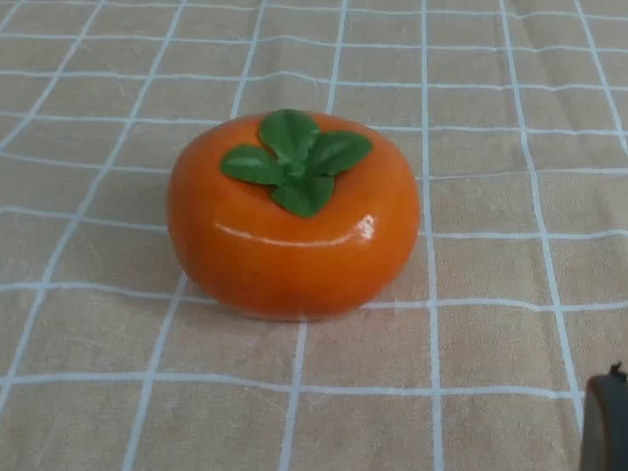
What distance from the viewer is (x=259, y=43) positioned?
43.7cm

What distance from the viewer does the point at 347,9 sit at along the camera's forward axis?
46.4 centimetres

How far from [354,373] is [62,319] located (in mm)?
109

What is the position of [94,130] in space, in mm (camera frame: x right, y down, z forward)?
(-103, -50, 379)

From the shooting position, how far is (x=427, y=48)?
0.426m

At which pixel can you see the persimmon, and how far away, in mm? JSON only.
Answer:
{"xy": [292, 215], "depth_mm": 247}

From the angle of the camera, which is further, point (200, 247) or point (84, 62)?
point (84, 62)

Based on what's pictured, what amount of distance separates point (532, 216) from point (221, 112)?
0.162 m

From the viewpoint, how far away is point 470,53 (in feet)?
1.380

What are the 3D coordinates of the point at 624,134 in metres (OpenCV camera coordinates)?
(0.150, -0.049, 0.358)

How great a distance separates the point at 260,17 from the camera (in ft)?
1.509

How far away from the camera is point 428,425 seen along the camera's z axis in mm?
247

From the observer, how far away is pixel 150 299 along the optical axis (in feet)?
0.966

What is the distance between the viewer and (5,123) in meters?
0.385

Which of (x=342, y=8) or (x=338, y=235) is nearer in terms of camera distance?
(x=338, y=235)

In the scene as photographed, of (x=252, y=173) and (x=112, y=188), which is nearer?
(x=252, y=173)

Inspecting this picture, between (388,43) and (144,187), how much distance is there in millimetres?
169

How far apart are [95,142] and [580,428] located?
25.1cm
